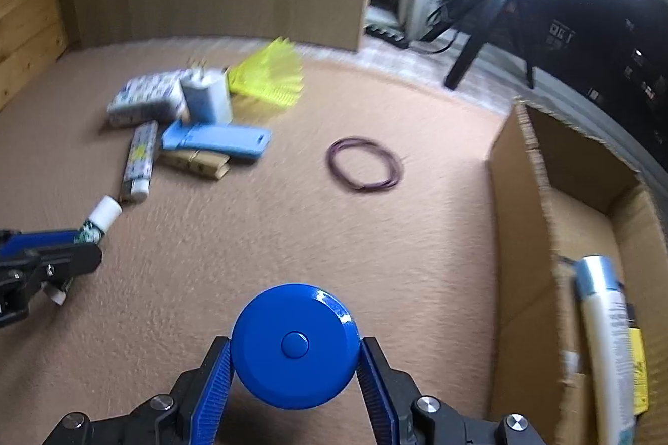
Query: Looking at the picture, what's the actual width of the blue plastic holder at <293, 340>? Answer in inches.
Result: 1.9 in
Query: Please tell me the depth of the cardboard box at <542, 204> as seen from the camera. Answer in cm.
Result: 12.2 cm
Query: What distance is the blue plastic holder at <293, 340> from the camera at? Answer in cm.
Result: 11.2 cm
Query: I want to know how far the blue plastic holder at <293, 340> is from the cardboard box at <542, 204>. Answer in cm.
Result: 14.3 cm
